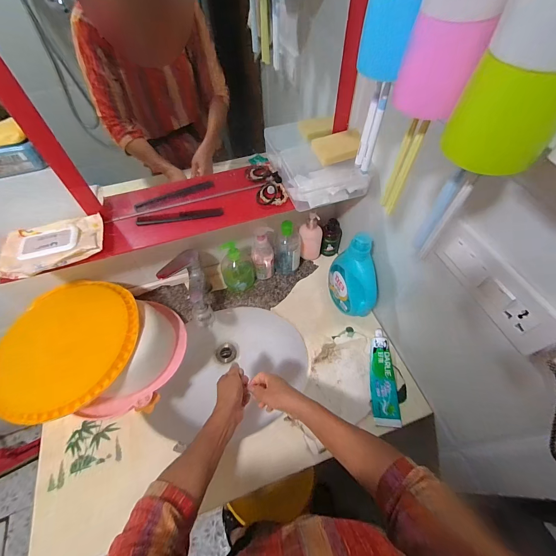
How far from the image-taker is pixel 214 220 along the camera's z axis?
61.7cm

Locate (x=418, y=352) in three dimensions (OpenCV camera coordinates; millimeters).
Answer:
(302, 160, 615)

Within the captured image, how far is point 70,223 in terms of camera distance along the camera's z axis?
1.788 feet

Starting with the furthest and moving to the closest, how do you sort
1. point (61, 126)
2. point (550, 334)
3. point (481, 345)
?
point (61, 126) → point (481, 345) → point (550, 334)

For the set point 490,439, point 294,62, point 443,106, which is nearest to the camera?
point 443,106

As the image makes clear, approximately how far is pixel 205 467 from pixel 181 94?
1.093 metres

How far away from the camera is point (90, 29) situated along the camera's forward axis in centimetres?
77.8

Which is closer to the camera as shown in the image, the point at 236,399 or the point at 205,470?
the point at 205,470

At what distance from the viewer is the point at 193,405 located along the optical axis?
0.756 metres

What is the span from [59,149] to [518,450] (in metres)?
0.862

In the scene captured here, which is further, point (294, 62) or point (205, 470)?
point (294, 62)

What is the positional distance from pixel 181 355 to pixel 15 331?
352mm

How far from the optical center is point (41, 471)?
0.566 metres

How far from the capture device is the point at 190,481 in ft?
1.402

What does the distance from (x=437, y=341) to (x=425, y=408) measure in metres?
0.166

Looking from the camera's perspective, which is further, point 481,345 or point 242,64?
point 242,64

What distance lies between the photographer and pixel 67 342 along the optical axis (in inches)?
24.01

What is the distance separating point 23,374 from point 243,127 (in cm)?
163.7

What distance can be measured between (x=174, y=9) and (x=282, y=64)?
34.6 centimetres

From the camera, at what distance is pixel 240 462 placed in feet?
1.829

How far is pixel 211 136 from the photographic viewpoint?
97.0cm

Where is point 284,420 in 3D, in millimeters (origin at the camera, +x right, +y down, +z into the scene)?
(14, 303, 610)

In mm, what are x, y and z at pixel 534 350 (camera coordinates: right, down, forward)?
(318, 90, 354)
